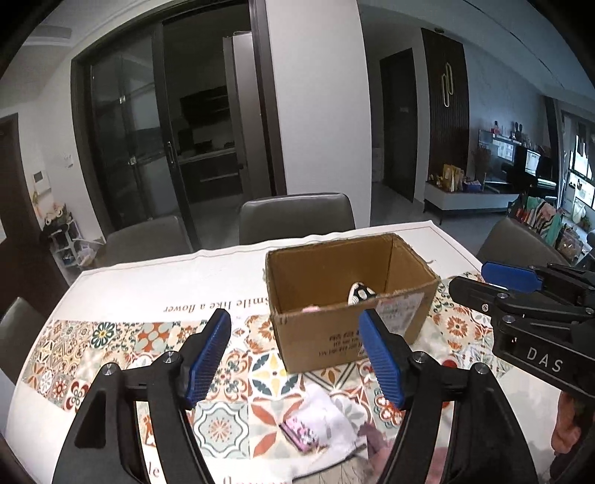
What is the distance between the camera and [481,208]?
6.792 feet

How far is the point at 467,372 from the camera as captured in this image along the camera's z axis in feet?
0.204

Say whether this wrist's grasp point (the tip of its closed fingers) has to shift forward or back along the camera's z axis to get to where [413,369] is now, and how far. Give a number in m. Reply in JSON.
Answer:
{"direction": "back", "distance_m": 0.062}

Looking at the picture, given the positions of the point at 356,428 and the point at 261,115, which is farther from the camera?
the point at 261,115

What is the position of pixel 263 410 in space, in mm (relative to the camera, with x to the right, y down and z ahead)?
(-48, 238, 287)

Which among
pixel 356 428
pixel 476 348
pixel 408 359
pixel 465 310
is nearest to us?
pixel 408 359

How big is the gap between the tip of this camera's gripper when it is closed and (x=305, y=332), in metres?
0.157

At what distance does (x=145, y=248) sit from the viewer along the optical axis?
0.703 metres

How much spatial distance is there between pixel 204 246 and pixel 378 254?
6.868ft

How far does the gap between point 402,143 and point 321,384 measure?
3255mm

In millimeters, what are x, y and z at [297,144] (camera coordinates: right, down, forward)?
(17, -672, 1307)

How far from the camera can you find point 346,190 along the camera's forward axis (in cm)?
150.3

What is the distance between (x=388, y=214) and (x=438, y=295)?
2.269 metres

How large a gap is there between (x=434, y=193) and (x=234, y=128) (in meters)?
2.128

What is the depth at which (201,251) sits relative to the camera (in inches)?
27.59

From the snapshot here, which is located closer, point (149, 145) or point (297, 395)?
point (297, 395)

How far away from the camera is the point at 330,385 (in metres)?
0.316

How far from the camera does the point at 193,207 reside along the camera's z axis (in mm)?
3229

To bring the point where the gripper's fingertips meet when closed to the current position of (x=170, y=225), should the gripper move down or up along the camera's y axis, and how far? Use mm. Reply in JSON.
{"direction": "up", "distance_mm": 130}

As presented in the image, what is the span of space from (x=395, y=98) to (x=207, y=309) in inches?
135.76

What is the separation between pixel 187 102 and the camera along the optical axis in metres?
2.654

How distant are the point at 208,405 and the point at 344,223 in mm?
631

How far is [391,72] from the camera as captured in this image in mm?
2269

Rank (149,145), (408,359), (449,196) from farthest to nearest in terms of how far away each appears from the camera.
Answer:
(449,196)
(149,145)
(408,359)

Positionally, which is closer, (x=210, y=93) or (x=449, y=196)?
(x=449, y=196)

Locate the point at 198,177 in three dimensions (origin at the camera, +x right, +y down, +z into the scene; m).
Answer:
(-1.465, -1.157, 3.121)

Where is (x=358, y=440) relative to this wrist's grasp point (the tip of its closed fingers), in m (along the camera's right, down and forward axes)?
(0.084, 0.212, 0.088)
